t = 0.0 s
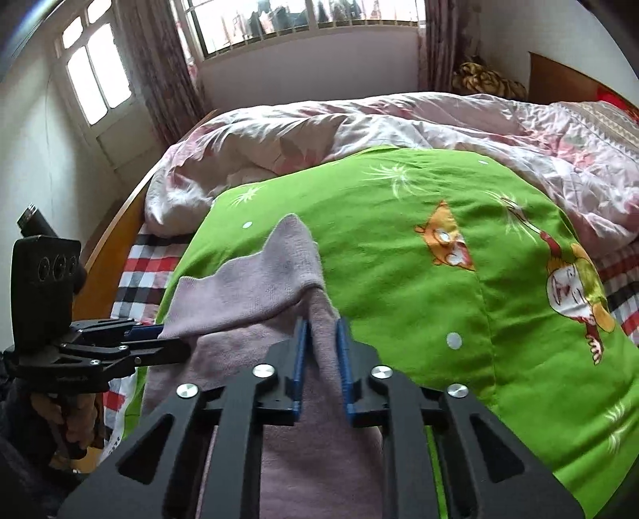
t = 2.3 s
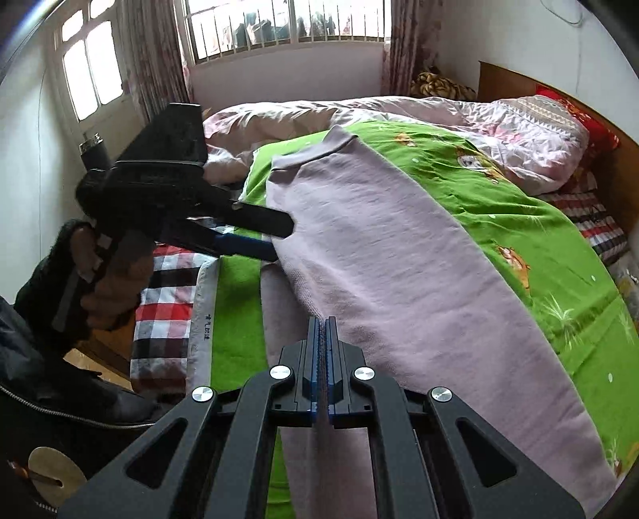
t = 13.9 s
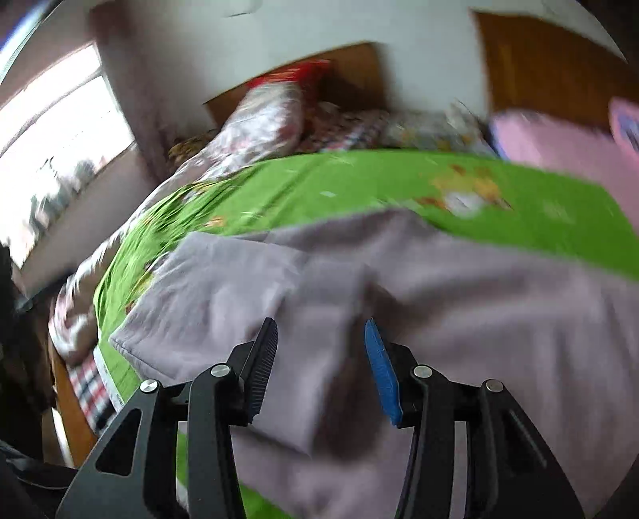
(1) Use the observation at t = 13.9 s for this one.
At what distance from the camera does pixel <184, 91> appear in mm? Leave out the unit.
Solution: 1646
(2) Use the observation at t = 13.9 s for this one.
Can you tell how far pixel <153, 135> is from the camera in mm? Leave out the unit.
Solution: 1706
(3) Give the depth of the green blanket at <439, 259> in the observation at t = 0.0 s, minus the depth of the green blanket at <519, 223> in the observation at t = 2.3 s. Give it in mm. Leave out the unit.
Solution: -98
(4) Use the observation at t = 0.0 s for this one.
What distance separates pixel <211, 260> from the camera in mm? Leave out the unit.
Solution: 218
